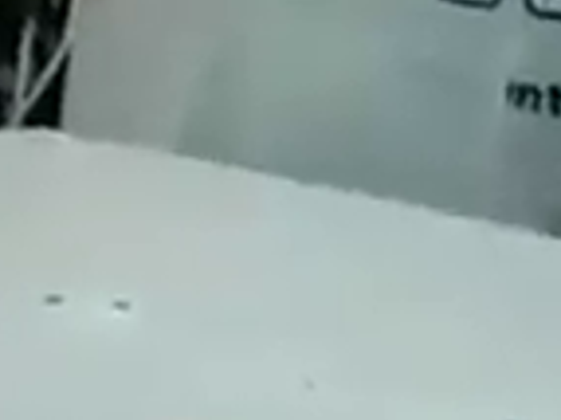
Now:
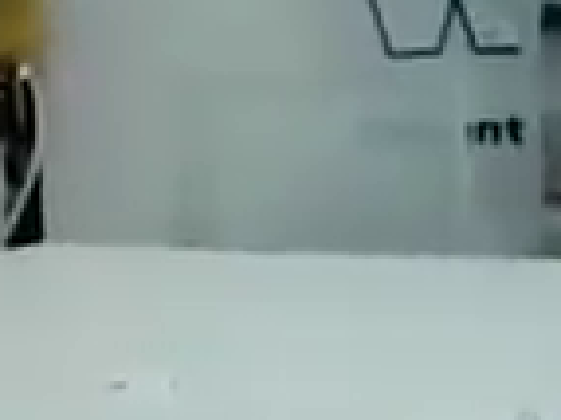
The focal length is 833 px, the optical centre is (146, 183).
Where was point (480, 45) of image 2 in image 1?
[537, 7]
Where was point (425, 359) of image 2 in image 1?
[412, 336]
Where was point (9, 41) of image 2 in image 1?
out of view
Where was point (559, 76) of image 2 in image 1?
out of view
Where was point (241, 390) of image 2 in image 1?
[192, 336]
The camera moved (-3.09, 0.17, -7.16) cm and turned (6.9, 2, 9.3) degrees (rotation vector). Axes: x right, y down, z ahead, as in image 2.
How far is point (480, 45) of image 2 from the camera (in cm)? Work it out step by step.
In image 1: (537, 7)
Lens distortion: too large to triangulate
Depth ~ 248.6 cm
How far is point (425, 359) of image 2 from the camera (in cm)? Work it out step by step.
In image 1: (412, 336)
Lens distortion: too large to triangulate
Depth ~ 53.2 cm
